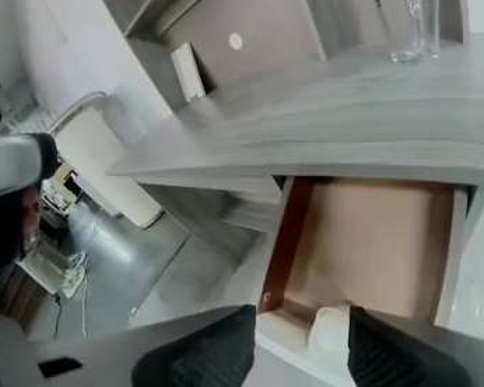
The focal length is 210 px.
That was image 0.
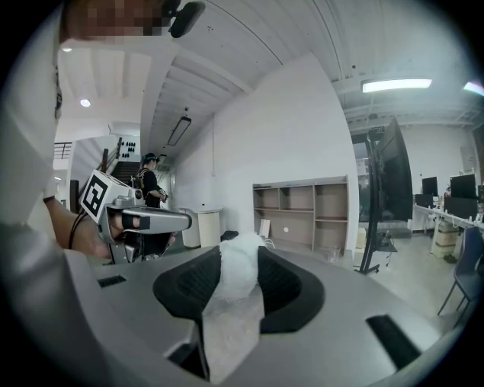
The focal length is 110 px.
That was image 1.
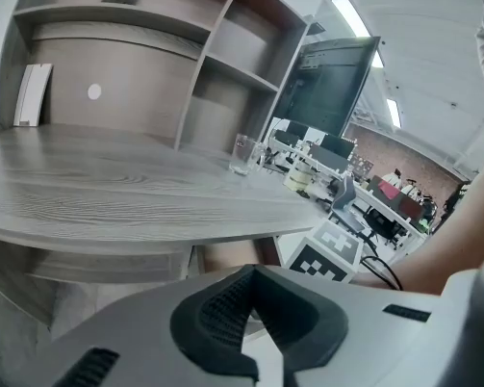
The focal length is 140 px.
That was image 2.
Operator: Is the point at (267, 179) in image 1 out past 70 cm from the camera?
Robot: Yes
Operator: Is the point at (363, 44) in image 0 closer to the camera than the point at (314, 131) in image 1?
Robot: Yes
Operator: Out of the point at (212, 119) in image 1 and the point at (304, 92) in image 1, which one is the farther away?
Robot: point at (212, 119) in image 1
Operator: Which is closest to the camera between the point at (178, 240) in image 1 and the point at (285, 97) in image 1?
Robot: point at (285, 97) in image 1
